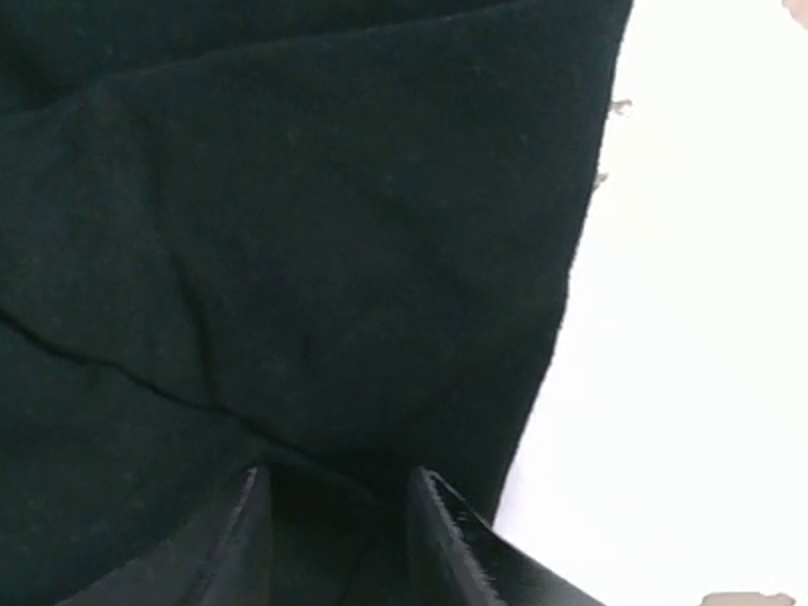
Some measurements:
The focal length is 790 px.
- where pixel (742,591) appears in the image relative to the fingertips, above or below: Below.
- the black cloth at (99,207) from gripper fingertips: 68 millimeters.
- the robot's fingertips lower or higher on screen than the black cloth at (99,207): Lower.
